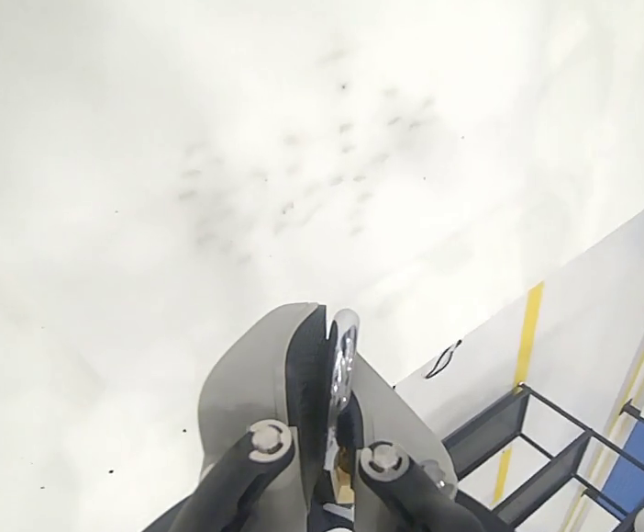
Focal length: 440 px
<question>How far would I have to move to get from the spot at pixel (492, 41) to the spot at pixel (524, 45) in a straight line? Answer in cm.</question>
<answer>approx 3.1 centimeters</answer>
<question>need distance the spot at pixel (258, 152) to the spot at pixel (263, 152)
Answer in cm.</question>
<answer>That's roughly 0.3 centimeters.</answer>
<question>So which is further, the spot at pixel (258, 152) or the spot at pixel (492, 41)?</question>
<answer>The spot at pixel (492, 41) is further.</answer>
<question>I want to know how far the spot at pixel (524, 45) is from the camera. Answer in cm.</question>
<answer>The spot at pixel (524, 45) sits about 27.6 centimeters away.</answer>
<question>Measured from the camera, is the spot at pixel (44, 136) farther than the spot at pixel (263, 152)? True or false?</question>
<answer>False.</answer>
